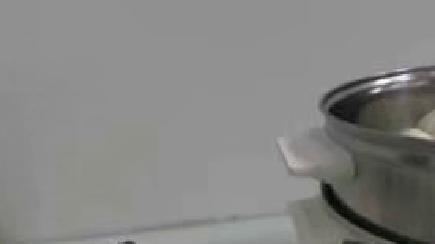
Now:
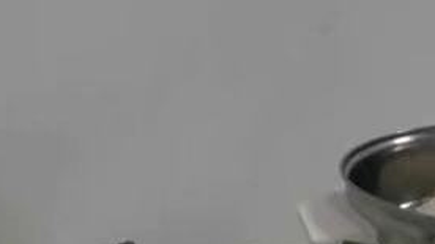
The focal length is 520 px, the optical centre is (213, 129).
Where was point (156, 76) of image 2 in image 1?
[143, 27]
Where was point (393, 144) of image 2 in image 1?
[372, 85]
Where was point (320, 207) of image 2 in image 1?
[299, 139]
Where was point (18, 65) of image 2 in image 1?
[3, 18]
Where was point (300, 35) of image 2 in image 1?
out of view
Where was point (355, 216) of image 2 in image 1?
[333, 146]
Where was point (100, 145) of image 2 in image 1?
[88, 98]
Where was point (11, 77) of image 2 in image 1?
out of view
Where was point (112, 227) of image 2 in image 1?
[102, 179]
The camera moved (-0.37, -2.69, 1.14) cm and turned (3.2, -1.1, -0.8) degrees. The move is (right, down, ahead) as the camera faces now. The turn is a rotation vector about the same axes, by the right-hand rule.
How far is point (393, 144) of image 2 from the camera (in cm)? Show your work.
Same point in image 1: (372, 85)
Lens distortion: small
Corrected for the turn = (372, 85) rotated by (-3.2, 1.1, 0.8) degrees = (383, 116)
Disparity in y = 116 - 144 = -28 px
Pixels from centre = 116 - 129 = -13 px
Depth = (focal length * move down - pixels from centre * move ahead) / disparity = (520 * (-2.69) - (-13) * 1.14) / (-28) = (-1398.8 - (-14.82)) / (-28) = -1383.98 / (-28) = 49.4 cm
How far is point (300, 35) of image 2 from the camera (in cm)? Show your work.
Same point in image 1: out of view, so can't triangulate
Estimated depth ≈ 66.9 cm
